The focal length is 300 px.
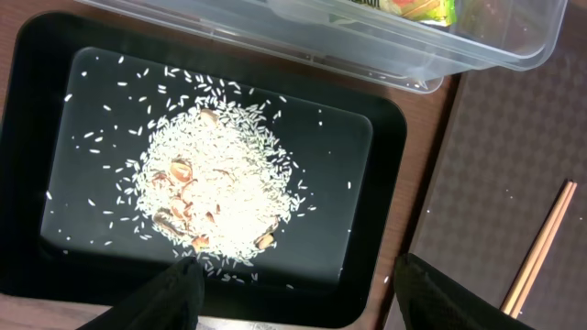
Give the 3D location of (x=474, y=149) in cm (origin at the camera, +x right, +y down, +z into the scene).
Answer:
(17.5, -1.5, 29.0)

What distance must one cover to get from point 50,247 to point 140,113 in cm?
12.6

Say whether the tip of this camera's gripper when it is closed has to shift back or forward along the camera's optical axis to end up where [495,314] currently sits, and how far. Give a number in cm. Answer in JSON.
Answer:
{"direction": "back", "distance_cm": 3.8}

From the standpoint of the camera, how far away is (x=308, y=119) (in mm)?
259

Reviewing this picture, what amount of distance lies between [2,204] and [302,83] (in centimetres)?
22.6

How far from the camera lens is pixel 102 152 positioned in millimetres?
231

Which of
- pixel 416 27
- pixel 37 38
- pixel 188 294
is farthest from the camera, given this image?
pixel 37 38

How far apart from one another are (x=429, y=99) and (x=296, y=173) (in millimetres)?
144

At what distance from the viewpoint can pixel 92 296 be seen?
0.685 feet

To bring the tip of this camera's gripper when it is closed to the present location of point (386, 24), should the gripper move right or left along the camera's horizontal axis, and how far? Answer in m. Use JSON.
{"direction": "right", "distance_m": 0.050}

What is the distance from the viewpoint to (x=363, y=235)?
0.262 meters

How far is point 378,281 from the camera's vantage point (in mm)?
286

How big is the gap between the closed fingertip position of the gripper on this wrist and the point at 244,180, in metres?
0.163

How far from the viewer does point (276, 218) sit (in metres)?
0.260

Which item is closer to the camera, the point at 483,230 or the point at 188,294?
the point at 188,294

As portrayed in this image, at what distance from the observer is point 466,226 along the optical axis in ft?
0.969

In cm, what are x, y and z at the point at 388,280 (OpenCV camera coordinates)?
(9.0, 11.1, 28.8)

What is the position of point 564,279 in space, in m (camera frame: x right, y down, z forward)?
(0.294, 0.124, 0.323)

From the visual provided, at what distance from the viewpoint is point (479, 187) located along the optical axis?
29.4 cm

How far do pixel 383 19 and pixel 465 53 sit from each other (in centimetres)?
5.6

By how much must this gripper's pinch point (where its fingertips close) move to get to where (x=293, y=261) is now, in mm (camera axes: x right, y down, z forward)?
(-2, 52, 171)

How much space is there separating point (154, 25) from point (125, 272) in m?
0.198

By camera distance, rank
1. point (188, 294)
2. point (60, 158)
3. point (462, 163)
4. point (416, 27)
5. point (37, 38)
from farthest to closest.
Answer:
point (462, 163), point (60, 158), point (37, 38), point (416, 27), point (188, 294)

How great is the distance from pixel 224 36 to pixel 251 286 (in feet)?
0.693

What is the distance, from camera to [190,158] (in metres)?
0.242

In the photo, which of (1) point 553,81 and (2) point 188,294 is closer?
(2) point 188,294

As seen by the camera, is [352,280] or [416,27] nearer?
[416,27]
